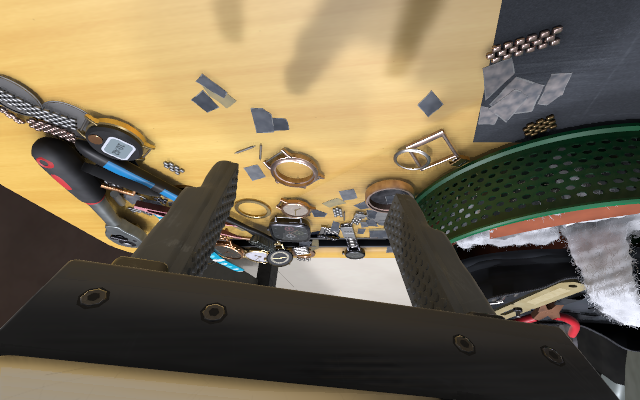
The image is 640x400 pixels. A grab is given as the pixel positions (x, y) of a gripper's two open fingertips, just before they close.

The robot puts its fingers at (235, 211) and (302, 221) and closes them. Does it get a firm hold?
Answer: No

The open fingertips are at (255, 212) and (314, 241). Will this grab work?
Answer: Yes

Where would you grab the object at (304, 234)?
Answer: [[257, 217], [324, 223]]

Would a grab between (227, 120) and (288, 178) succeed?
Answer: No

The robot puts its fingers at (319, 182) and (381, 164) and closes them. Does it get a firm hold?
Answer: No

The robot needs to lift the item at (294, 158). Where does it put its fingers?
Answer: [[258, 179], [331, 154]]

